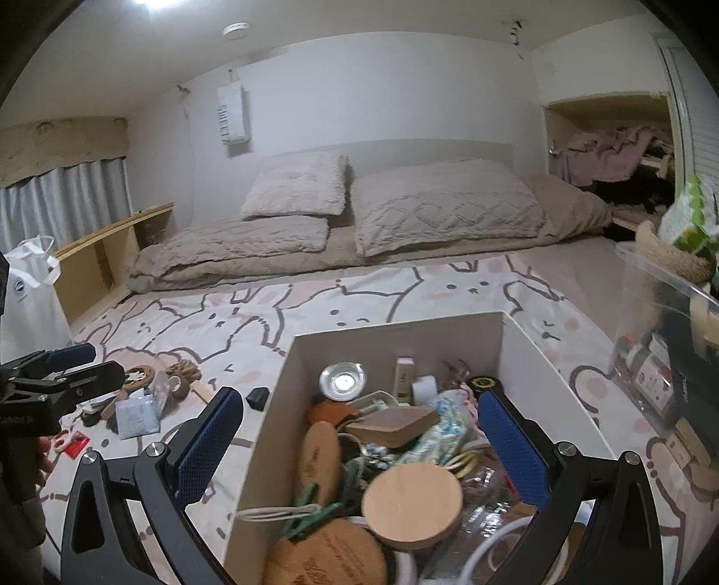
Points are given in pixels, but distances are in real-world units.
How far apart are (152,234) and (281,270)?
0.97 m

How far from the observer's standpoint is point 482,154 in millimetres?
1049

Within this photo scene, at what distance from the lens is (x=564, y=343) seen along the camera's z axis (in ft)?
1.24

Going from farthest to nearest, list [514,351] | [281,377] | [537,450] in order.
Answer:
[514,351]
[281,377]
[537,450]

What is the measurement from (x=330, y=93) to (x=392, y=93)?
26.7 centimetres

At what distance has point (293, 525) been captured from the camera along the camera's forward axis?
0.494ft

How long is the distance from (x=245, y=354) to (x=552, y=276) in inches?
28.10

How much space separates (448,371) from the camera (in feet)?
1.08

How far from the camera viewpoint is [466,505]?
0.455 feet

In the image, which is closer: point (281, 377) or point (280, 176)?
point (281, 377)

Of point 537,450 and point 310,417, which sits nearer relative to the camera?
point 537,450

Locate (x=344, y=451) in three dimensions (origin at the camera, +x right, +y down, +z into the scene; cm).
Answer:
(-1.5, 12.0, 21.4)

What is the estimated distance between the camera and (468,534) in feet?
0.39

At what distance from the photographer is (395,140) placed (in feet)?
3.38

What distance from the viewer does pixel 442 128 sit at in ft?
3.29

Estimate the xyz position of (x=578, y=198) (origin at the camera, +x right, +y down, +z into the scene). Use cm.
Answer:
(82.9, -42.6, 76.1)

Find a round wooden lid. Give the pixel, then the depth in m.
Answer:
[411, 506], 0.143 m

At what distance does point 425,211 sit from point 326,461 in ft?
2.56
